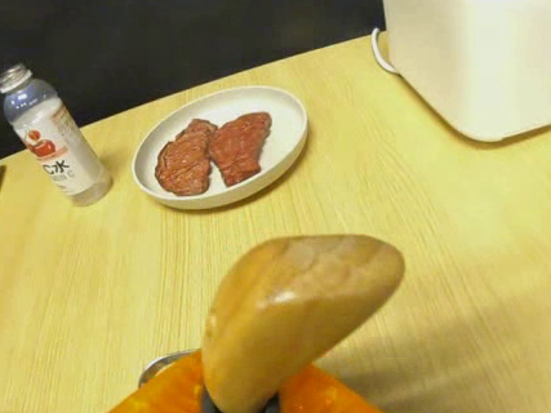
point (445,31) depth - 12 inches
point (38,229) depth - 18 inches
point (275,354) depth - 3 inches
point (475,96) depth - 12 inches
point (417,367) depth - 9 inches
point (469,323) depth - 9 inches
